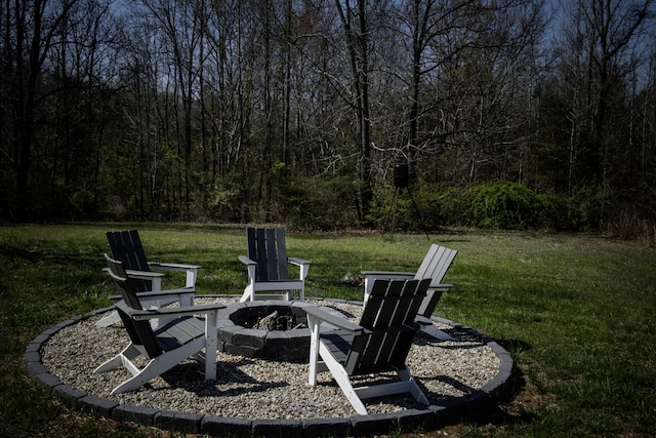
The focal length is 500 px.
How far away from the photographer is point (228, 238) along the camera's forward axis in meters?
14.1

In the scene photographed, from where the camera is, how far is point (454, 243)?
14.4 metres

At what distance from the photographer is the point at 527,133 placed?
80.0ft

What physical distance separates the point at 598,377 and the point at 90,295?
6151 mm

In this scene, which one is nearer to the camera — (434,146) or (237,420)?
(237,420)

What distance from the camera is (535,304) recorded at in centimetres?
737

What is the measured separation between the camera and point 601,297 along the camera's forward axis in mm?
7848

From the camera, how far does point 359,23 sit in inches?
746

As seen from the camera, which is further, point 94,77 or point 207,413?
point 94,77

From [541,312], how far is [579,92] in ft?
71.8

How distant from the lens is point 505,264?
35.7ft

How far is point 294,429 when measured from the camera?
314 centimetres

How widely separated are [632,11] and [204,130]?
64.8 feet

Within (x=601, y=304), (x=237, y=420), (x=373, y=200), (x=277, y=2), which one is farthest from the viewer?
(x=277, y=2)

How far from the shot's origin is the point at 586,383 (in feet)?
14.1

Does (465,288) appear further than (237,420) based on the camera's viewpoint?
Yes

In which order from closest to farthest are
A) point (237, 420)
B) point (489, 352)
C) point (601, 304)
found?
point (237, 420)
point (489, 352)
point (601, 304)

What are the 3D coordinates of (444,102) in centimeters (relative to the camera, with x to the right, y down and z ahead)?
(490, -492, 2089)

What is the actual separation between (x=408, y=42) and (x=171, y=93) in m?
12.5

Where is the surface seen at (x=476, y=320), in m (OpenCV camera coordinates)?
(1.91, 1.31, 6.39)

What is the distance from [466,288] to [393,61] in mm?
14422

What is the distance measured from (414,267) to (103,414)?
24.0ft

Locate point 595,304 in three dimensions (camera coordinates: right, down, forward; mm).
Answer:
(3990, 1271, 7418)
